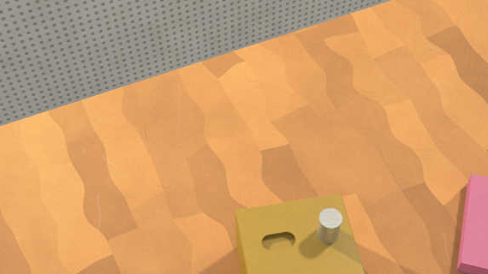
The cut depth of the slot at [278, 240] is 0.4 cm.
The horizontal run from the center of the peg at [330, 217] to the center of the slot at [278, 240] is 3.0 cm.
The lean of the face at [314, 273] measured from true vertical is 90 deg.
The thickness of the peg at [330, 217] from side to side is 1.3 cm.
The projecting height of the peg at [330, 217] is 1.9 cm.
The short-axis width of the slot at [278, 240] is 1.1 cm.
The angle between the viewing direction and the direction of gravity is 36 deg.
